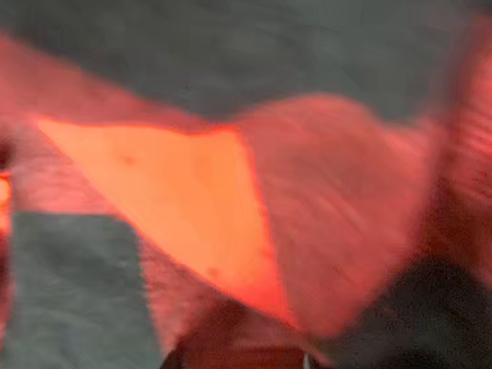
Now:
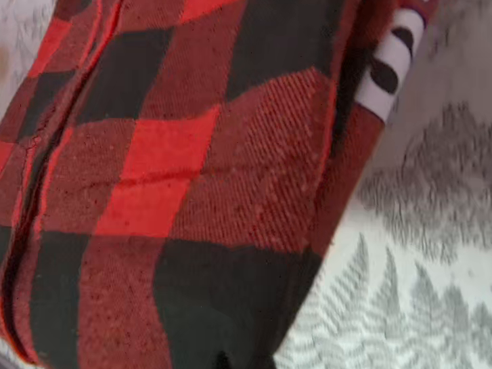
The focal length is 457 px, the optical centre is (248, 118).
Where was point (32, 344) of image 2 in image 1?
moved
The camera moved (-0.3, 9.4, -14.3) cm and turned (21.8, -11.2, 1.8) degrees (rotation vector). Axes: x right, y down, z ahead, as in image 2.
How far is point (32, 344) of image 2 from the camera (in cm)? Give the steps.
Same point in image 1: it moved, so can't triangulate
Depth ≈ 14.5 cm
